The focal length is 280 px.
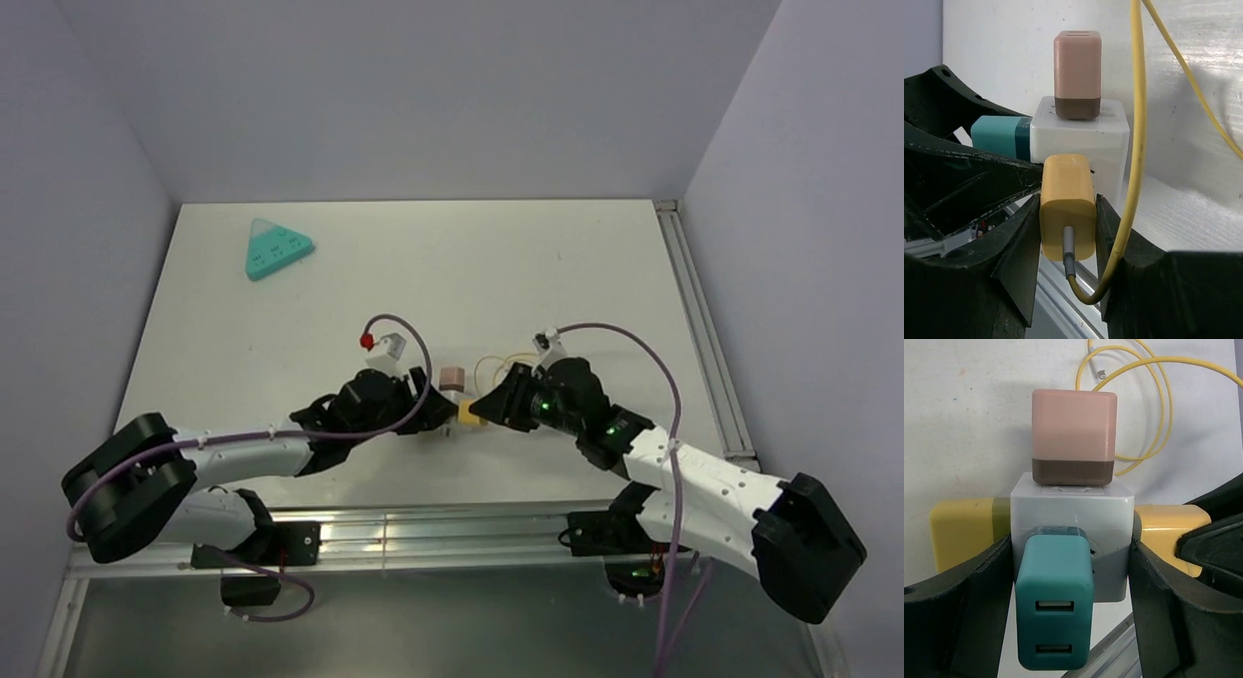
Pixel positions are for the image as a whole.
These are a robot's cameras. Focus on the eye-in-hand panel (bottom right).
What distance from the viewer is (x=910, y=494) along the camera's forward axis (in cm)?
16.2

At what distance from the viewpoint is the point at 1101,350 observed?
255mm

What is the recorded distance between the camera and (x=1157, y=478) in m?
0.325

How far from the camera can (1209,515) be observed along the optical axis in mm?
168

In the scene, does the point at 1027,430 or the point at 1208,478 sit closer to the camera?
the point at 1027,430

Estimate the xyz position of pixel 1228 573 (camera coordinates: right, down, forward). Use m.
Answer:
(0.087, 0.036, 0.151)

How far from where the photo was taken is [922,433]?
6.48 inches

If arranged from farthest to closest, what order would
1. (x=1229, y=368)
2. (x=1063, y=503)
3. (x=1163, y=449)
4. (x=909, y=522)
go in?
1. (x=1229, y=368)
2. (x=1163, y=449)
3. (x=909, y=522)
4. (x=1063, y=503)

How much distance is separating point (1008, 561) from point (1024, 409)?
0.127 metres

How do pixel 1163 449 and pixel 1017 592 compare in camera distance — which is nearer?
pixel 1017 592

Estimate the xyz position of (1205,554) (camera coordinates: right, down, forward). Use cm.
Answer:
(7.2, 2.5, 14.7)

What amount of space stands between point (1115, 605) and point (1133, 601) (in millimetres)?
165

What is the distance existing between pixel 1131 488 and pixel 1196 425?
17.8 cm

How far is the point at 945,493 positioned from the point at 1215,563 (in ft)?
0.541

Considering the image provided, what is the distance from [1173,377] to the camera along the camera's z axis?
13.51 inches

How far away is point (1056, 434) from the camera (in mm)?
131

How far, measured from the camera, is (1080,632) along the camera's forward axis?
0.313 feet
